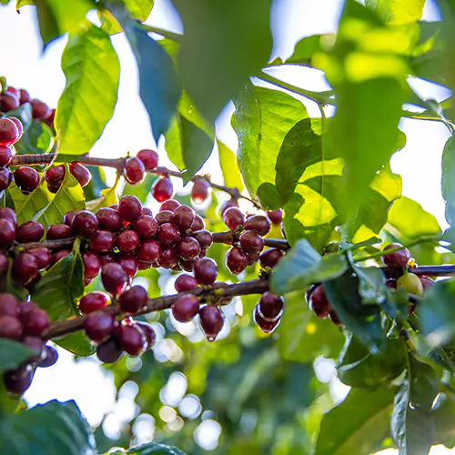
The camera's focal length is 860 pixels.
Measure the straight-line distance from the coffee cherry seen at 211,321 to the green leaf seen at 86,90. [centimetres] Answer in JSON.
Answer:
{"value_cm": 12.6}
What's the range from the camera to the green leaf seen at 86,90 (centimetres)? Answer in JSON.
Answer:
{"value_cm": 40.7}
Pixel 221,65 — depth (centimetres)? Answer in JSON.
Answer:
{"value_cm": 29.7}
